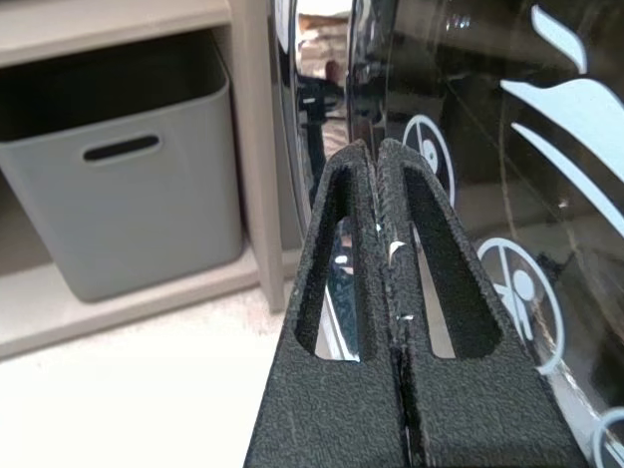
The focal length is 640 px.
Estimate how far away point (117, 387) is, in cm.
82.8
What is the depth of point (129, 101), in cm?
88.6
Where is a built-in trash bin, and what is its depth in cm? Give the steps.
Location: (108, 138)
Endpoints: (15, 191), (233, 147)
Span in pixels = √((233 − 15)² + (191 − 147)²) = 222 px
True span ≈ 24.1 cm
Depth = focal length × true span / span in pixels = 640 × 24.1 / 222 = 69.5 cm
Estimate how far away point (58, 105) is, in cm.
88.1
